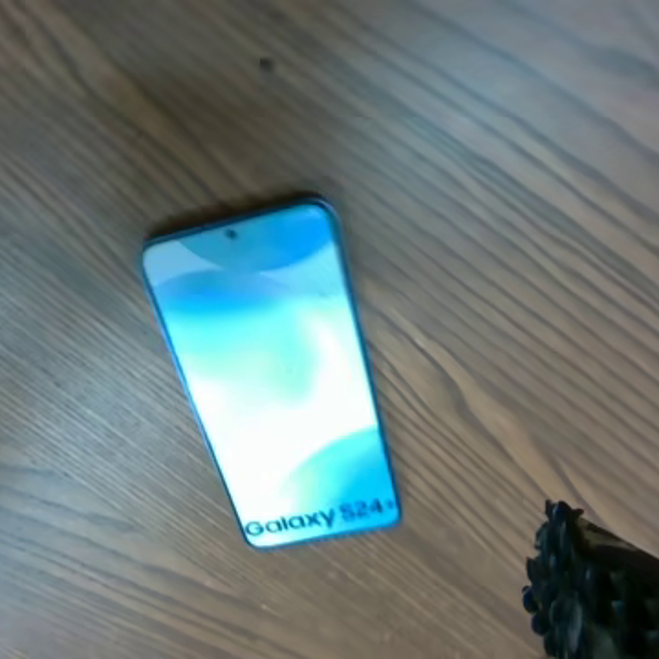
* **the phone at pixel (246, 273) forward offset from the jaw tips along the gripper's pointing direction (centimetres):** 13.9
